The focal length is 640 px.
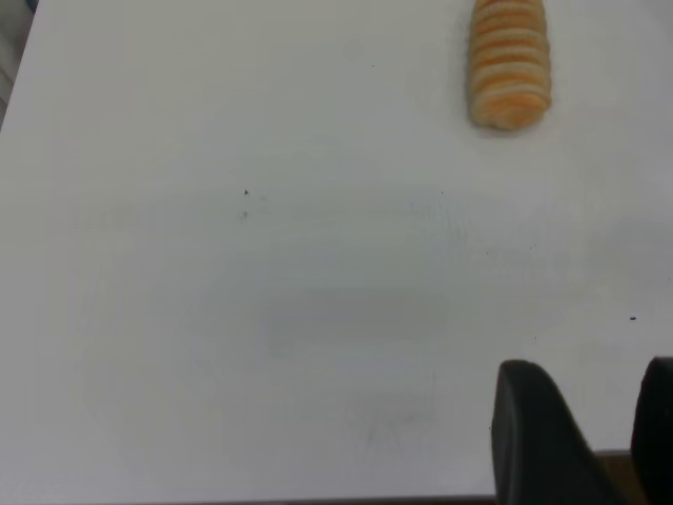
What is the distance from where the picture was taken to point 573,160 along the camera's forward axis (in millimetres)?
511

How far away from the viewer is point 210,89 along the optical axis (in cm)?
56.2

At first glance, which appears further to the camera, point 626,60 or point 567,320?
point 626,60

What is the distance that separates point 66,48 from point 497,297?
0.442 metres

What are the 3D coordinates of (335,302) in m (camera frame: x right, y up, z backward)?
(-0.006, -0.031, -0.467)

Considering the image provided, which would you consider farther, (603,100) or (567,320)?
(603,100)

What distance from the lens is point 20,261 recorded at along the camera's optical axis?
0.496 metres

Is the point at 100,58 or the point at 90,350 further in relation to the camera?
the point at 100,58

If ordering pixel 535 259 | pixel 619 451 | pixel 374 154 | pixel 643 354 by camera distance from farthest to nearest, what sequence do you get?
pixel 374 154 → pixel 535 259 → pixel 643 354 → pixel 619 451

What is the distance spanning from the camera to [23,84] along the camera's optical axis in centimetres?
57.5

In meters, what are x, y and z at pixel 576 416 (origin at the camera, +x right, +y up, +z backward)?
(0.152, -0.102, -0.423)

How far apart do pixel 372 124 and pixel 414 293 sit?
156 mm

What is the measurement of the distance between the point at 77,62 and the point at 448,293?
1.284ft

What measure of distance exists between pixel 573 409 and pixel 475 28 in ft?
1.050

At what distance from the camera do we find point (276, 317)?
1.522 ft

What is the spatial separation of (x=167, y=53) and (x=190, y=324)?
0.265m

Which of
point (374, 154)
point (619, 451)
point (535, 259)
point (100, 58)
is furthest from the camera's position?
point (100, 58)

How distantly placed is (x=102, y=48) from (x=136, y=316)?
0.269 metres

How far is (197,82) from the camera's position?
1.857ft

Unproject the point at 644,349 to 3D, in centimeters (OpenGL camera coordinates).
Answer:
(20.3, -6.1, -44.1)

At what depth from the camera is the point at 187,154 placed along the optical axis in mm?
533

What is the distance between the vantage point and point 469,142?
524 mm

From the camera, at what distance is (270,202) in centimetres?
50.8
